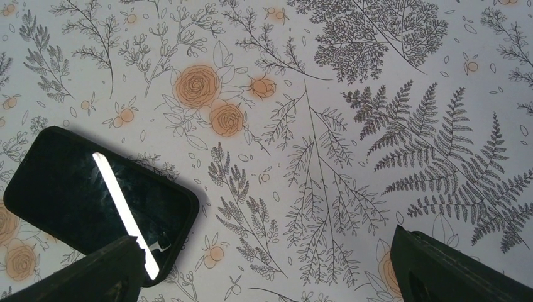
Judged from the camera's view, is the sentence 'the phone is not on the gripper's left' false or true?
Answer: false
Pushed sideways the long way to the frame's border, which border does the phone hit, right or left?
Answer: right
